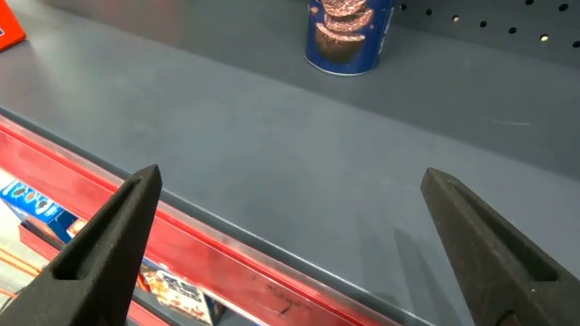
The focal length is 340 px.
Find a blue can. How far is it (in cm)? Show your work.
Location: (348, 22)
Edges: (308, 37), (384, 37)
Span in pixels = 384 - 308 = 76 px
True span ~ 17.1 cm
Distance = focal length * true span / span in pixels = 340 * 17.1 / 76 = 76.5 cm
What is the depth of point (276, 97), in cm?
76.0
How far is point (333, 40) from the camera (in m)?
0.777
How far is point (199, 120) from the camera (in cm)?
70.5
